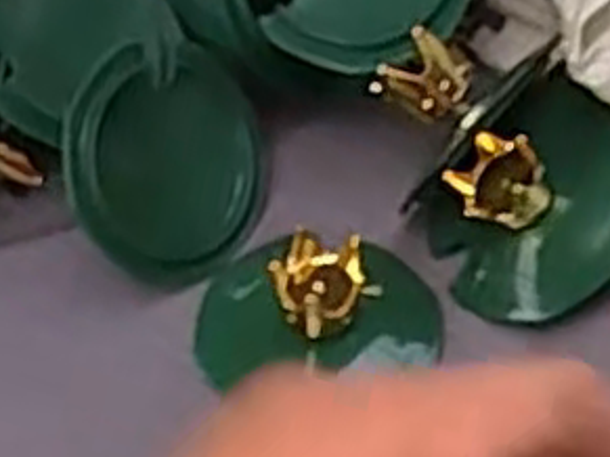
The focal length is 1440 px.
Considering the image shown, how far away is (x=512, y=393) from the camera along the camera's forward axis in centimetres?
24.9

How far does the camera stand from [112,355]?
1.464ft

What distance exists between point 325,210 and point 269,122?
0.133 ft

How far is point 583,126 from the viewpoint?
45.4 centimetres

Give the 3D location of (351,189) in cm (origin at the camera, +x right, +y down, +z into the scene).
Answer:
(1.6, -1.3, 50.3)

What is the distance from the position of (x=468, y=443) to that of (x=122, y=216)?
0.750 ft

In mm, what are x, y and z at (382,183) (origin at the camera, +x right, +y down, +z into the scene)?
(27, -16, 506)

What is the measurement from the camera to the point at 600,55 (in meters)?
0.422

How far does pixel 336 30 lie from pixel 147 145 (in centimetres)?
7.2

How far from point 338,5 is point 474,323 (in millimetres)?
112

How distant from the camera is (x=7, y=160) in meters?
0.480

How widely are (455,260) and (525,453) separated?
0.229 meters

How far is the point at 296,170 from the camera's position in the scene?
1.662 ft

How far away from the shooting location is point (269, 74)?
0.482m

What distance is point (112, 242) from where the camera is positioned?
1.476 feet

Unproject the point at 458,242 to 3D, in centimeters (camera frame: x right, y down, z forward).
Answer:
(5.1, 0.4, 47.6)

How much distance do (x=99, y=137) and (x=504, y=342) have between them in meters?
0.141

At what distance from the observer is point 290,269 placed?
436mm
